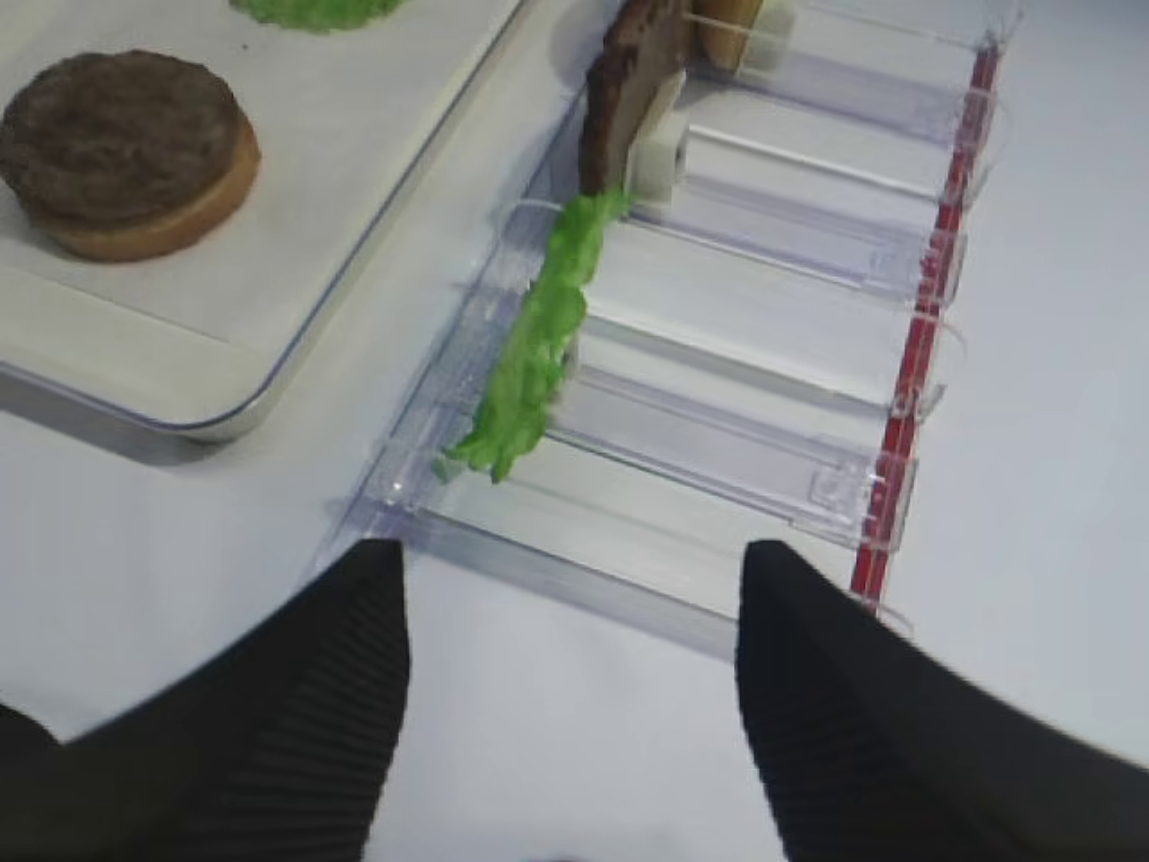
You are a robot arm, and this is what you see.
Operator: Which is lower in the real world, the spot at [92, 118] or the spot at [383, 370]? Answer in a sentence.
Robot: The spot at [383, 370] is lower.
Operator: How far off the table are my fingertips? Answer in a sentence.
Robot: I'd estimate 17.9 centimetres.
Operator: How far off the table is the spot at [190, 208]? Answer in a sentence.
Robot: Its height is 1.9 centimetres.
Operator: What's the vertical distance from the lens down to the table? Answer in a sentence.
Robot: It's 29.7 centimetres up.
